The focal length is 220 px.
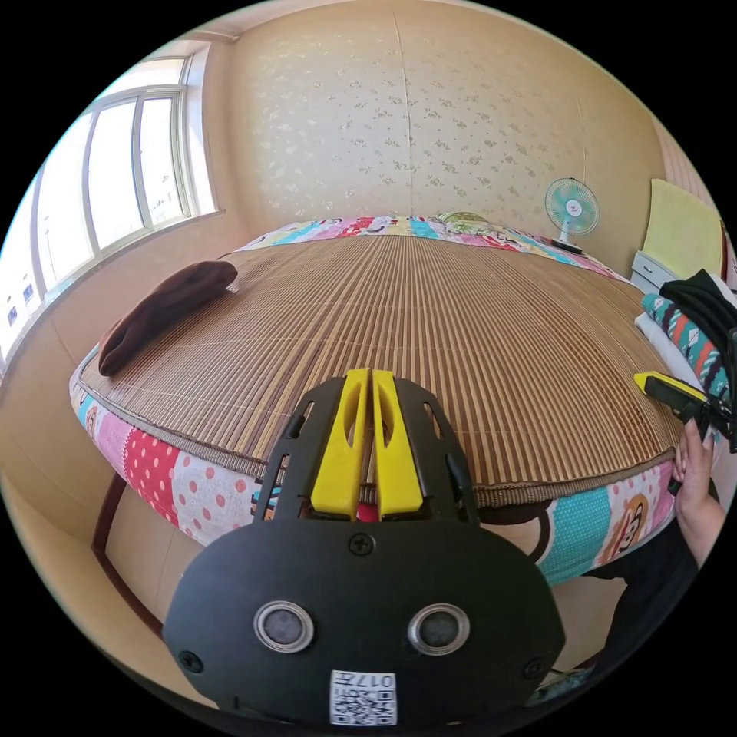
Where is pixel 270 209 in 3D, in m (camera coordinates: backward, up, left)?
(-1.562, 1.589, 0.957)

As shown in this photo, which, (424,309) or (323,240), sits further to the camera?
(323,240)

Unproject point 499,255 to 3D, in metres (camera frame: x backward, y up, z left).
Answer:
(-0.722, 0.502, -0.530)

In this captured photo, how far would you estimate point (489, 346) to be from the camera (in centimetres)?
29.0

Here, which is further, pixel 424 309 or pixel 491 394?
pixel 424 309

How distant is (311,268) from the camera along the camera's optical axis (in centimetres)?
60.1

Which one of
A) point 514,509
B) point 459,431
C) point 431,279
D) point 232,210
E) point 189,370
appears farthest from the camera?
point 232,210

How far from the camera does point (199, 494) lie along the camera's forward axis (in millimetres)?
157

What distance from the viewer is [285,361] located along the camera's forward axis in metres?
0.279

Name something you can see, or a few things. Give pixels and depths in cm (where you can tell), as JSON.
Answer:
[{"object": "dark brown folded cloth", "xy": [165, 299]}, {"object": "bamboo mat", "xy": [430, 322], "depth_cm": 33.6}]

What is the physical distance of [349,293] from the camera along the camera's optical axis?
42.9cm

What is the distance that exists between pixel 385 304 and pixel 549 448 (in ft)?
1.125

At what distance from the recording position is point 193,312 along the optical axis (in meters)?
0.471

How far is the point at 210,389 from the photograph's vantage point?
0.804ft

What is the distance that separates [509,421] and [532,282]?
557 mm

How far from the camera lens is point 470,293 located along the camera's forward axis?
16.83 inches

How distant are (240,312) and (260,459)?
385mm

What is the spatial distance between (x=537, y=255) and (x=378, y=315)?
3.494ft
